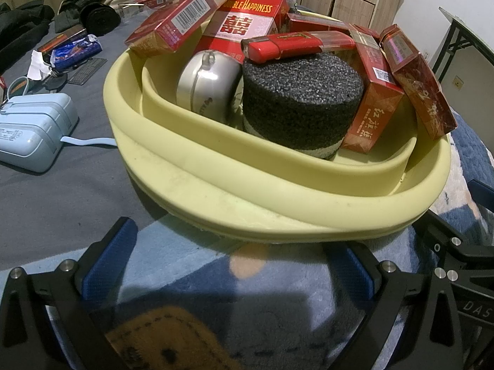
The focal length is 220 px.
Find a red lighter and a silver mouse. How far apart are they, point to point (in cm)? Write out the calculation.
Red lighter: at (297, 44), depth ≈ 9.8 cm
Silver mouse: at (207, 83), depth ≈ 10.2 cm
Gap across the image ≈ 5.1 cm
Depth gap = 10.2 - 9.8 = 0.4 cm
Straight-line distance = √(gap across the image² + depth gap²) = √(5.1² + 0.4²) = 5.1 cm
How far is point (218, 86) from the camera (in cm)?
10.3
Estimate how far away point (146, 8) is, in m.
0.313
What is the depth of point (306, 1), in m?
1.459
